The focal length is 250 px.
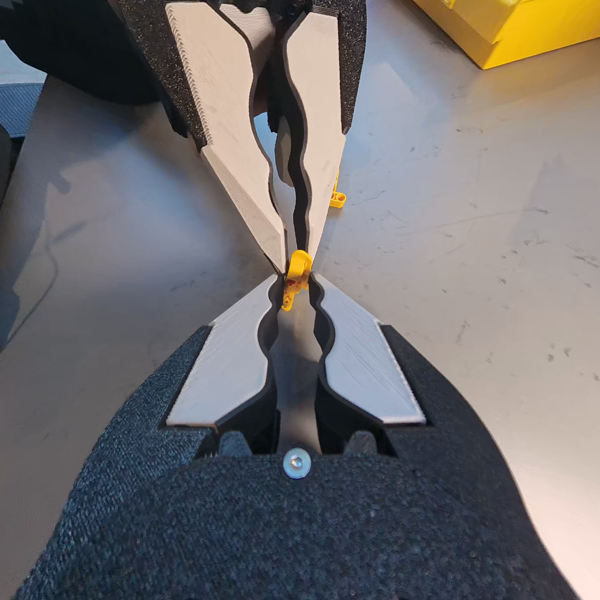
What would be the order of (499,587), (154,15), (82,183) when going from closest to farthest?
(499,587) → (154,15) → (82,183)

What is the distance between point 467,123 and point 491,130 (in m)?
0.021

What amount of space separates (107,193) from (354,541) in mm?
245

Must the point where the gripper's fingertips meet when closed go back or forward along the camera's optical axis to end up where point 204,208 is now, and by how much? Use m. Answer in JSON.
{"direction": "forward", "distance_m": 0.035}

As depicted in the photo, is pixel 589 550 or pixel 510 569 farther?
pixel 589 550

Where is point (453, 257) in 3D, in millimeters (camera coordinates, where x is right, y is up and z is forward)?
(109, 30, 180)

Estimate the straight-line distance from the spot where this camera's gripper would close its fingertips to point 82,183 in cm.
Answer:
18.5

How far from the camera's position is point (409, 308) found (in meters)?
0.166

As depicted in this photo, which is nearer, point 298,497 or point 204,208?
point 298,497

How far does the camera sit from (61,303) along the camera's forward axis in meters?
0.160

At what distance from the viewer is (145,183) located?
19.3 centimetres

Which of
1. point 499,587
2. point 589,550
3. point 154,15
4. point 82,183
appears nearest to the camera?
point 499,587

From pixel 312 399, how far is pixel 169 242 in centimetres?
14.3

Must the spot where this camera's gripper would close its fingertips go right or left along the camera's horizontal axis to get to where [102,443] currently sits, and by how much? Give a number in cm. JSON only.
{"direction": "left", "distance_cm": 4.6}

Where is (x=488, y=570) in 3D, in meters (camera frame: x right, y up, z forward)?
(0.029, -0.042, 0.039)

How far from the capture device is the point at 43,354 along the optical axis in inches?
5.88

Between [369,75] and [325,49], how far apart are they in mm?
191

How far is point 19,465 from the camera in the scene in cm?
13.0

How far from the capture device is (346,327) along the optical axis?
0.308 ft

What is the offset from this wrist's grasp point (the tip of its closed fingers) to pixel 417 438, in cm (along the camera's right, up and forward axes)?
(2.8, -4.7, -9.3)

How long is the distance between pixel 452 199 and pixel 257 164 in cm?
16.7

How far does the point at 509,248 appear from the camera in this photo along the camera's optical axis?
18.3cm

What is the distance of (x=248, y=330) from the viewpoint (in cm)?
9.2

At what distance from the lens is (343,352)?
8.3 cm

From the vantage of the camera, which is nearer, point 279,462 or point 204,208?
point 279,462

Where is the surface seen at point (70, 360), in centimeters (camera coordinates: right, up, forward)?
(-13.6, -3.6, 14.9)

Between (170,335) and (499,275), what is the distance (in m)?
0.224
